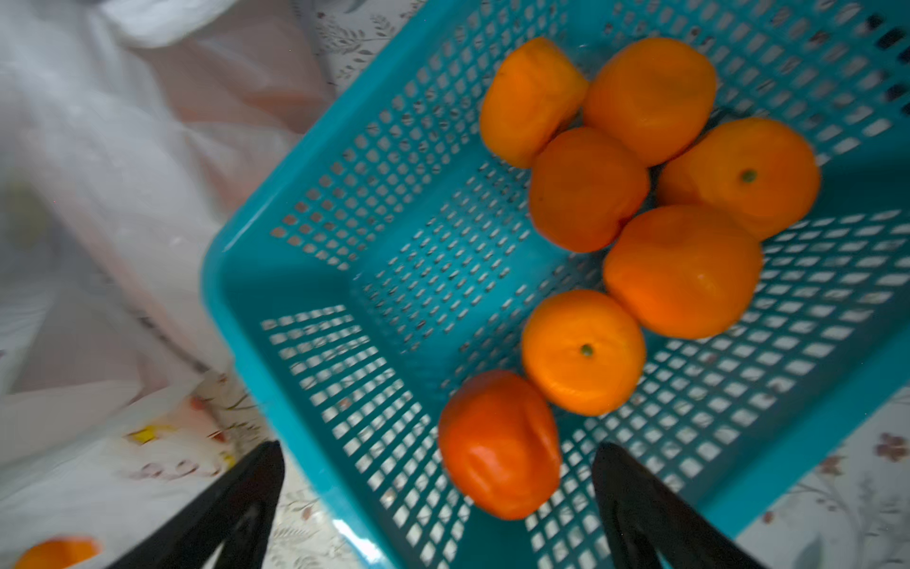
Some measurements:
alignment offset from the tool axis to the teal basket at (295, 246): left by 3.9 inches / up by 0.4 inches
